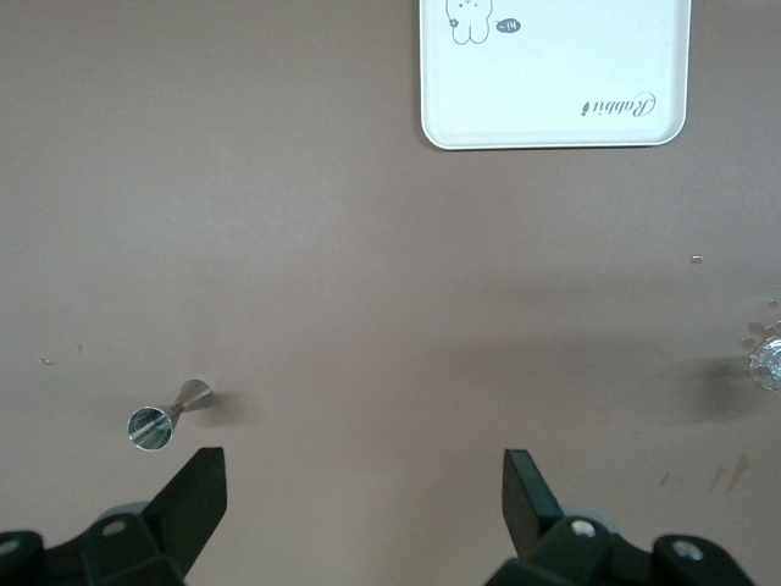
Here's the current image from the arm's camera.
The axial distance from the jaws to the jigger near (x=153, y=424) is 337 millimeters.
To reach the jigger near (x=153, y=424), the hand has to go left.
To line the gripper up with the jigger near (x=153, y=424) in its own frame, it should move 252 millimeters to the left and 104 millimeters down.
